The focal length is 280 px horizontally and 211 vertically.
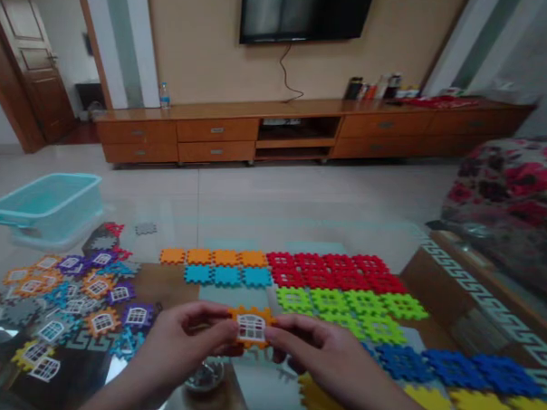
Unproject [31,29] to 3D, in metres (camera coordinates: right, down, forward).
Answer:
(-1.980, -1.979, 1.799)

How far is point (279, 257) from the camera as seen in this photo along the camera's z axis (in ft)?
2.046

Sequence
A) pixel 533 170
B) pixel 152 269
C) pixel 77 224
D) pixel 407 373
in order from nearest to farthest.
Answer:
pixel 407 373 < pixel 77 224 < pixel 152 269 < pixel 533 170

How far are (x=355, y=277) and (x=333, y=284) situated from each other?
51mm

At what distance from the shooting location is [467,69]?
7.041 ft

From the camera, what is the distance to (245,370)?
0.571 metres

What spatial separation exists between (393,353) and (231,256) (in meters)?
0.305

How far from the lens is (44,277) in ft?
1.502

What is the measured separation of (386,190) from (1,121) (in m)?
3.058

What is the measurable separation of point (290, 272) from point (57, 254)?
50.2 centimetres

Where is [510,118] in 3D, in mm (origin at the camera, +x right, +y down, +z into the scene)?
(1223, -631, 1993)

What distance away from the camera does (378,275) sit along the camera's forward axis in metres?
0.622

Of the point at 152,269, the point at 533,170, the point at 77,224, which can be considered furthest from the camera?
the point at 533,170

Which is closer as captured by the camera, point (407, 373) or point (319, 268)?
point (407, 373)

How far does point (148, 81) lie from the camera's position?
1.692m

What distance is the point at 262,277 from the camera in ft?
1.844

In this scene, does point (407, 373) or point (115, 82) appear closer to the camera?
point (407, 373)

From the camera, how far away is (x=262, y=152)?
2.005 meters

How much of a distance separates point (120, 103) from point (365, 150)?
1.709 m

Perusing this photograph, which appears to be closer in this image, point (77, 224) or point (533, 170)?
point (77, 224)

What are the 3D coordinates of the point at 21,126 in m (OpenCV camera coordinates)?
(-2.077, -0.885, 1.827)

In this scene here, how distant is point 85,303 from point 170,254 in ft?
0.663

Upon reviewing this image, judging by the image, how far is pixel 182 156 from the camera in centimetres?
183.6
